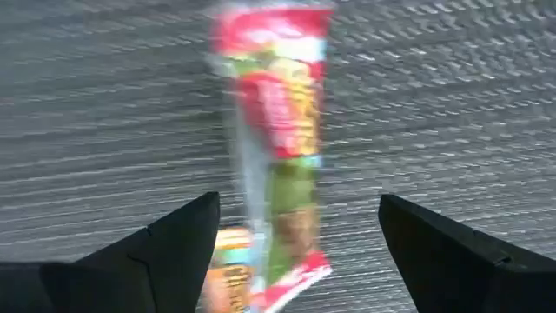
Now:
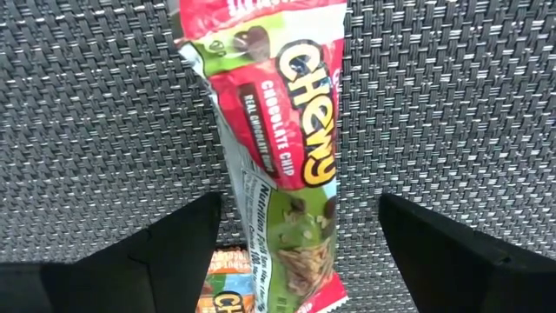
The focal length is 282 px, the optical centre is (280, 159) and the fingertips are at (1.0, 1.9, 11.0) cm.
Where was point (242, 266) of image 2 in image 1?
[249, 242]
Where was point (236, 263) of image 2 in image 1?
[244, 239]
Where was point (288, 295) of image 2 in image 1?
[285, 256]
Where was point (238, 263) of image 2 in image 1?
[245, 239]
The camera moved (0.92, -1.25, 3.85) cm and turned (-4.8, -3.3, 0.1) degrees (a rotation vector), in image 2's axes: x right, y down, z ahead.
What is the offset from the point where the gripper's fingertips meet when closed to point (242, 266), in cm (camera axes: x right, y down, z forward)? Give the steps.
In image 1: (249, 242)
Lens distortion: small
Without the rotation = (249, 242) rotated by (4.8, 3.3, -0.1) degrees = (266, 217)
Shift in y = 217 − 266 = -49 px
Pixels from centre = 217 − 159 = 58 px
Depth = (focal length × move down − pixels from centre × move ahead) ÷ shift = (282 × (-1.25) − 58 × 3.85) ÷ (-49) = (-352.5 − 223.3) ÷ (-49) = -575.8 ÷ (-49) = 11.8 cm
Right of the camera = (x − centre x) × depth ÷ focal length = (242 − 280) × 11.8 ÷ 282 = -1.6 cm
Down from the camera = (y − centre y) × depth ÷ focal length = (266 − 159) × 11.8 ÷ 282 = 4.5 cm
Offset = (right, down, depth) − fingertips = (-1.6, 4.5, 11.8) − (1.0, 1.9, 11.0) = (-2.6, 2.6, 0.8) cm
Between the fingers? no
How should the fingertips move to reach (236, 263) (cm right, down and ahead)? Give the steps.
In image 1: (244, 239)
Lens distortion: small
Without the rotation = (244, 239) rotated by (4.8, 3.3, -0.1) degrees = (261, 214)
Shift in y = 214 − 263 = -49 px
Pixels from centre = 214 − 159 = 55 px
Depth = (focal length × move down − pixels from centre × move ahead) ÷ shift = (282 × (-1.25) − 55 × 3.85) ÷ (-49) = (-352.5 − 211.75) ÷ (-49) = -564.25 ÷ (-49) = 11.5 cm
Right of the camera = (x − centre x) × depth ÷ focal length = (236 − 280) × 11.5 ÷ 282 = -1.8 cm
Down from the camera = (y − centre y) × depth ÷ focal length = (263 − 159) × 11.5 ÷ 282 = 4.2 cm
Offset = (right, down, depth) − fingertips = (-1.8, 4.2, 11.5) − (1.0, 1.9, 11.0) = (-2.8, 2.3, 0.5) cm
Between the fingers? no
